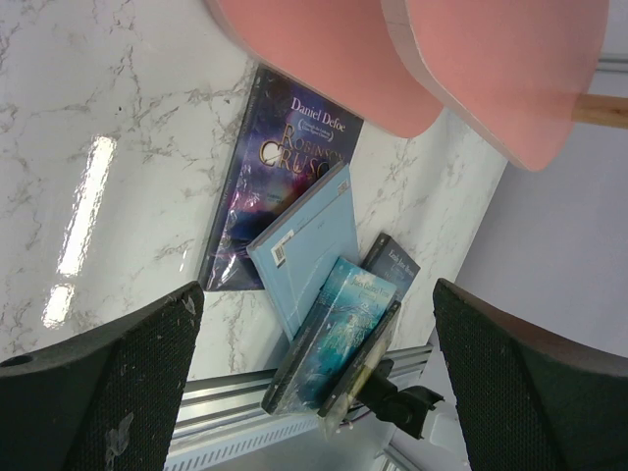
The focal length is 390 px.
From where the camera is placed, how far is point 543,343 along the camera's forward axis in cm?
8.4

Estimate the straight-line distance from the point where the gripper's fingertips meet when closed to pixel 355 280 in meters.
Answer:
0.353

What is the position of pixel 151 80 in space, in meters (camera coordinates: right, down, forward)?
(-0.129, -0.120, 0.292)

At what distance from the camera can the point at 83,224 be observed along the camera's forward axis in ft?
0.970

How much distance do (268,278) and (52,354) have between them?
31.5 cm

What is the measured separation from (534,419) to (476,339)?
1.18 inches

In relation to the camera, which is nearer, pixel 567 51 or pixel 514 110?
pixel 514 110

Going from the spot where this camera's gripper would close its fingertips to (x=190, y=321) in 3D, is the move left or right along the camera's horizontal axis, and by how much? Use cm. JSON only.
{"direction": "left", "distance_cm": 4.4}

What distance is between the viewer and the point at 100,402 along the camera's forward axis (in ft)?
0.265

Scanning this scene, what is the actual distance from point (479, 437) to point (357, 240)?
46.0 centimetres

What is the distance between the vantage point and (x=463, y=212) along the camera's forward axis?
79.7 cm

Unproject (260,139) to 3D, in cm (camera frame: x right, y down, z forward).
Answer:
(-5.5, -9.1, 35.9)

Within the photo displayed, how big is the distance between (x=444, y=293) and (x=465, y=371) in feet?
0.092

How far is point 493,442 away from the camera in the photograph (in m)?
0.097

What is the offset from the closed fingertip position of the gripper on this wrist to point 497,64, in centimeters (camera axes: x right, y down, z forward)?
(12.2, -13.6, 10.9)

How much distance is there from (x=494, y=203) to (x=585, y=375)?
3.053 ft

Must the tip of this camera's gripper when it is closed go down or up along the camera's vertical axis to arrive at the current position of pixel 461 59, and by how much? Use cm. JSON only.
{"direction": "up", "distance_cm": 12.3}

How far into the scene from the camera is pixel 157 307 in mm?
113

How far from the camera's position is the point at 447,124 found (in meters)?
0.624

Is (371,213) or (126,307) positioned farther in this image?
(371,213)

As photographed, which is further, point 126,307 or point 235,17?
point 126,307

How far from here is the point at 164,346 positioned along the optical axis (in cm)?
11.3

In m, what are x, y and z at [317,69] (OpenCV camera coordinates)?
(-0.002, -0.158, 0.361)

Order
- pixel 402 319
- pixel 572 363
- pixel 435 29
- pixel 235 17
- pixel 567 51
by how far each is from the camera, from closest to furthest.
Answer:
pixel 572 363, pixel 435 29, pixel 235 17, pixel 567 51, pixel 402 319

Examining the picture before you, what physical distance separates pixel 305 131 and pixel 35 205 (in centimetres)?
23.9

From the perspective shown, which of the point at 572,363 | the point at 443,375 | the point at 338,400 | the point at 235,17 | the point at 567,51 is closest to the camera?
the point at 572,363

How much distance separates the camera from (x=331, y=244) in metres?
0.465
